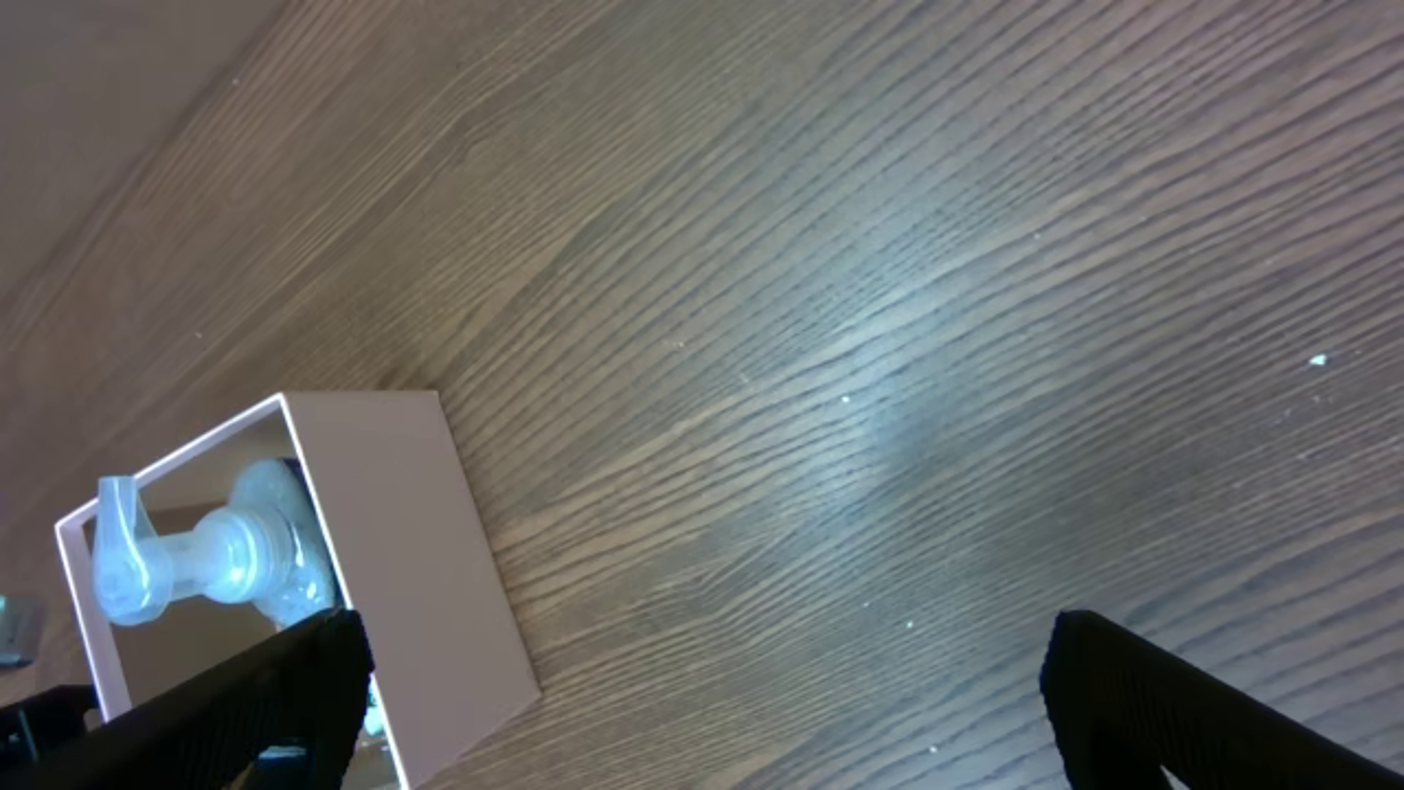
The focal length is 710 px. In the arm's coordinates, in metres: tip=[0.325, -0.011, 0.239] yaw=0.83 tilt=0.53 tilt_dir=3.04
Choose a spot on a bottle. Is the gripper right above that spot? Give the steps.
Bottle: pixel (251, 556)
Where the gripper would land: (876, 465)
Offset right in the picture: about -0.249 m
Offset up in the picture: about -0.038 m
Picture right, in the arm's axes = (cos(yaw), sin(yaw)) = (cos(0.83), sin(0.83)) = (0.675, 0.738)
Picture up, in the arm's axes = (-sin(yaw), cos(yaw)) = (-0.738, 0.675)
Move = offset right * picture right + offset up * picture up = -0.249 * (0.675, 0.738) + (-0.038) * (-0.738, 0.675) = (-0.140, -0.209) m
Target = tip + move = (0.325, -0.011) + (-0.140, -0.209) = (0.185, -0.220) m
Length of the move = sqrt((-0.140)^2 + (-0.209)^2) = 0.252 m
Lined up (within 0.02 m)? 0.252 >= 0.02, so no
